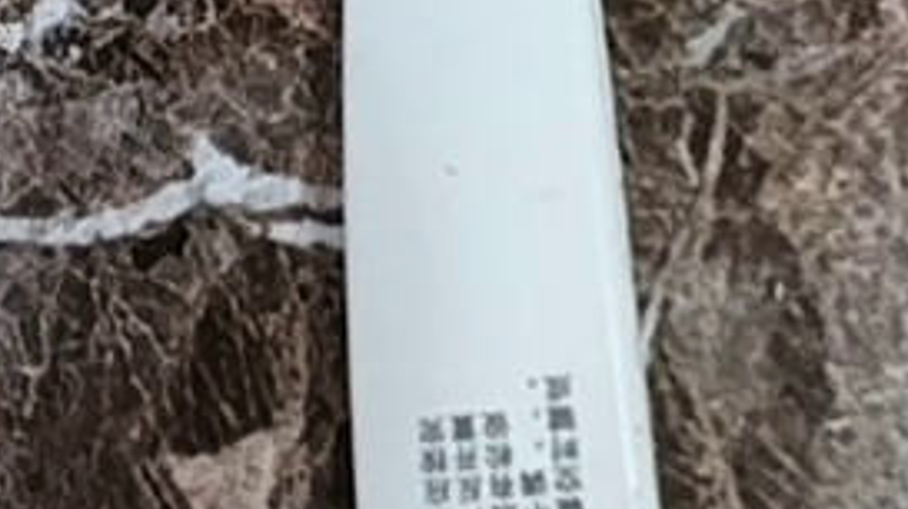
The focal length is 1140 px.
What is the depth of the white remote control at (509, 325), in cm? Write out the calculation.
True size ≈ 2.9 cm
Opposite edges: (347, 343), (638, 311)
Apparent size = √((638 - 347)² + (343 - 311)²) = 293 px
Depth = focal length × true size / apparent size = 1140 × 2.9 / 293 = 11.3 cm
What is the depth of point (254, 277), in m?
0.141
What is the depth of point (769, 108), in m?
0.149
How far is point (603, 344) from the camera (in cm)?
11.0
